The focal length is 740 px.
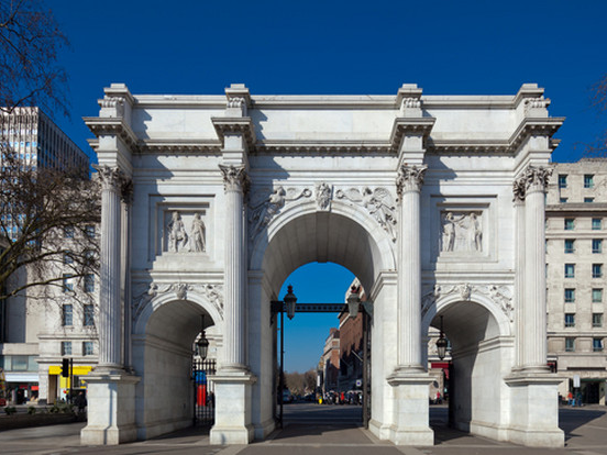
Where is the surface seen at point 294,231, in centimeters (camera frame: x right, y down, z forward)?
(-38, 16, 3028)

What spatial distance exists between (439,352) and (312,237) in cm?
731

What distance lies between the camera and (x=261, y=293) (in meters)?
28.7

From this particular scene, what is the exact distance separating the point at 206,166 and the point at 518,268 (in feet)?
40.9

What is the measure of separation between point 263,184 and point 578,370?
177 feet

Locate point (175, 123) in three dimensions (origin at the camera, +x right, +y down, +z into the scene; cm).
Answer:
(-503, -408, 2931)

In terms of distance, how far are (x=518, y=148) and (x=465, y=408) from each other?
11.8 m

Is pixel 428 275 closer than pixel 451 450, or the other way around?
pixel 451 450

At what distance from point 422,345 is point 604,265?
52.6 metres

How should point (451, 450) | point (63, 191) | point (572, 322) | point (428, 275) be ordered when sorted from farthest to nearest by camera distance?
point (572, 322) > point (63, 191) > point (428, 275) > point (451, 450)

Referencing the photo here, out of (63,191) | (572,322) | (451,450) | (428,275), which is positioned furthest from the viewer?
(572,322)

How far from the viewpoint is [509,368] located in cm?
2711

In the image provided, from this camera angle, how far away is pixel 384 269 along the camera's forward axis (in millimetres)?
28213

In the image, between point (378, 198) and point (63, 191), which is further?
point (63, 191)

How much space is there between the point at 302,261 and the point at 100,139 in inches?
543

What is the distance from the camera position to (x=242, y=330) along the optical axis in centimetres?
2691

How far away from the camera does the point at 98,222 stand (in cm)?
3548

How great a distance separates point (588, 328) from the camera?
236ft

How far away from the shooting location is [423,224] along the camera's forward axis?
28.1 metres

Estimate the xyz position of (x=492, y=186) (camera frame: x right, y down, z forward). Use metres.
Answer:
(7.25, -1.58, 28.36)

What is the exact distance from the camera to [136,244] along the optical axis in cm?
2861

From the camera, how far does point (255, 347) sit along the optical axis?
28321 millimetres

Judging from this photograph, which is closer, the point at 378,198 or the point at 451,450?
the point at 451,450
